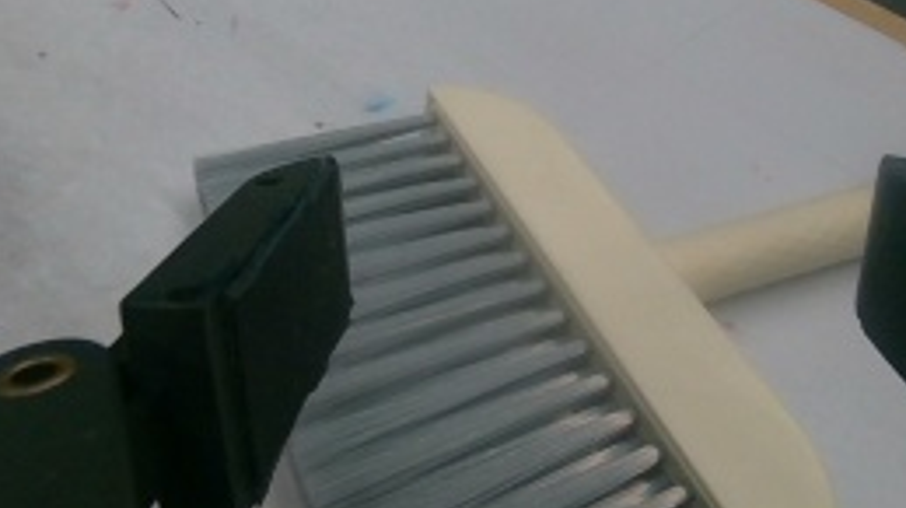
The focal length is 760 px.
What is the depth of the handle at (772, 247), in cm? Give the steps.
Actual size ≈ 1.8 cm
Edge pixels: (764, 216), (781, 277)
Size in pixels = √((781 - 764)² + (277 - 216)²) = 63 px
Distance from the camera = focal length × actual size / size in pixels = 760 × 1.8 / 63 = 21.7 cm
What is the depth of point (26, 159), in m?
0.196
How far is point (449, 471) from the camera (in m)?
0.148
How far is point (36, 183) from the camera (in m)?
0.191
